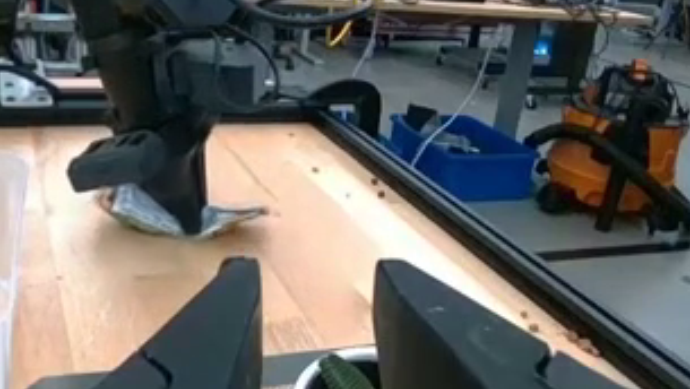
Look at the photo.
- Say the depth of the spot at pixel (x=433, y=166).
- Around 2.88m.
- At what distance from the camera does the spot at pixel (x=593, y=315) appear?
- Around 0.48m.
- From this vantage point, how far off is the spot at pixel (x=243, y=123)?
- Around 0.80m.
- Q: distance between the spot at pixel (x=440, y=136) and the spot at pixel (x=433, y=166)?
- Around 0.29m.
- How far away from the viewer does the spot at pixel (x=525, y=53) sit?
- Around 3.32m.
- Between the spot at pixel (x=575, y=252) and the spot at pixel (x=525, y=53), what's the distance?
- Around 1.05m.
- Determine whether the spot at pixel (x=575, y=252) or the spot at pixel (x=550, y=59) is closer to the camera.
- The spot at pixel (x=575, y=252).
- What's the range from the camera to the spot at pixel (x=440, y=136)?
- Around 3.13m.
